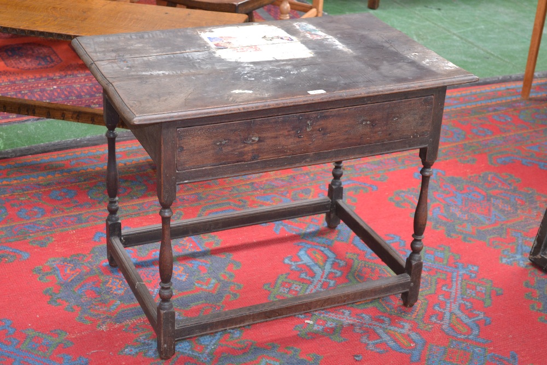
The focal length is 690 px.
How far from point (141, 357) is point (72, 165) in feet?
5.40

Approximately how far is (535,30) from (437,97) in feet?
9.33

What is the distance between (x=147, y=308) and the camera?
2.55m

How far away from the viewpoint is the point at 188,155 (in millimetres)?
2178

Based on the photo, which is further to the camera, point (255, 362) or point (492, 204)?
point (492, 204)

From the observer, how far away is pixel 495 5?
725 cm

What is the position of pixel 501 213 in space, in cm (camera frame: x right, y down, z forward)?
(118, 16, 357)

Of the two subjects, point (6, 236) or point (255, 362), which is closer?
point (255, 362)

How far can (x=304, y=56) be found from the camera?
256 centimetres

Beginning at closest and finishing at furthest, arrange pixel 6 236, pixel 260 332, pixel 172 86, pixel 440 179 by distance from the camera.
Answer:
pixel 172 86 < pixel 260 332 < pixel 6 236 < pixel 440 179

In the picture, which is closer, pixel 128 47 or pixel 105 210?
pixel 128 47

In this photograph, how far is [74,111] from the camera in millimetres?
3762

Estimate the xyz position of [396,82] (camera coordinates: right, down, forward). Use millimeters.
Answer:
(422, -340, 2352)

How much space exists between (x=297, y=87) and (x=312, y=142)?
0.20m

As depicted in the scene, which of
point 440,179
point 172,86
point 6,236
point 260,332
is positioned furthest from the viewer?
point 440,179

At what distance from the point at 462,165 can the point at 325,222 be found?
1.06 metres

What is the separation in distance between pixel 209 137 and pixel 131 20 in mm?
1682

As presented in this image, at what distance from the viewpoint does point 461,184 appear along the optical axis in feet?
12.6

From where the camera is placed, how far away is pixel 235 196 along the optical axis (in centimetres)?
364

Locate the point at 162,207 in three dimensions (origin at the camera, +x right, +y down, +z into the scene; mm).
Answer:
(-364, 83, 2264)

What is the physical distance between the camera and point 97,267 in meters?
3.03

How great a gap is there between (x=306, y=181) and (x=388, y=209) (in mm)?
504

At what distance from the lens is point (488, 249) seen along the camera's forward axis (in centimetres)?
327
